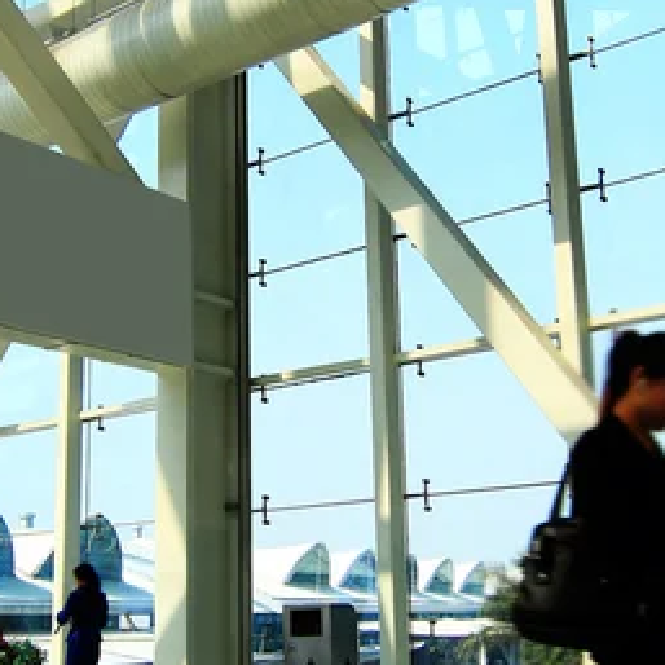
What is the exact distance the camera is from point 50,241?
9.99 metres

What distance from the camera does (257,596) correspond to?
44.0 feet

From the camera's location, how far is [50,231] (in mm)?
10016

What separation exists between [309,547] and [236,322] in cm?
278

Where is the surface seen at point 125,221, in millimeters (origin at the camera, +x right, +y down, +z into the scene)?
(-1780, -969, 10673)

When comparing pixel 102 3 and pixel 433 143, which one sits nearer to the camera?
pixel 433 143

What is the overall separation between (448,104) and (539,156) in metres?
1.30

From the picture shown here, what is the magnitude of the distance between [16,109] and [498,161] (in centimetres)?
514

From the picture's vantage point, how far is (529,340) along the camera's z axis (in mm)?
10209

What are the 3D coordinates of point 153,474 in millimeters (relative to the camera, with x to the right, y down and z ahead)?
(-2062, 1665, 14311)

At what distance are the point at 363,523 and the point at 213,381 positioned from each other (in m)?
2.53

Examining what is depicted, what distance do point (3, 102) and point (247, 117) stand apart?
2812 millimetres

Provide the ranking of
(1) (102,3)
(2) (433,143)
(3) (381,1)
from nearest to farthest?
(3) (381,1) → (2) (433,143) → (1) (102,3)

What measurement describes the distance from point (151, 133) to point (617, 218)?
644 cm

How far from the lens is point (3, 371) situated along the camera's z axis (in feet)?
53.1

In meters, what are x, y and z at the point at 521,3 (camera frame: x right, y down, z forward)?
(1.86, -3.23, 11.66)

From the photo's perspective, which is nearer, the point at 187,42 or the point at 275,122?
the point at 187,42

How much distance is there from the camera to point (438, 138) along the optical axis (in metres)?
12.2

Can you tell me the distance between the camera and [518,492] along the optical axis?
1119 centimetres

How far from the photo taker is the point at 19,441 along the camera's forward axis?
16.0 metres

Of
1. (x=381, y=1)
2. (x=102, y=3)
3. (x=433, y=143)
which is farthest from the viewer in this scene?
(x=102, y=3)

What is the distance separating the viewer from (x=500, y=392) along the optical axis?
11.5 m

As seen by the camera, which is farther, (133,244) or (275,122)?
(275,122)
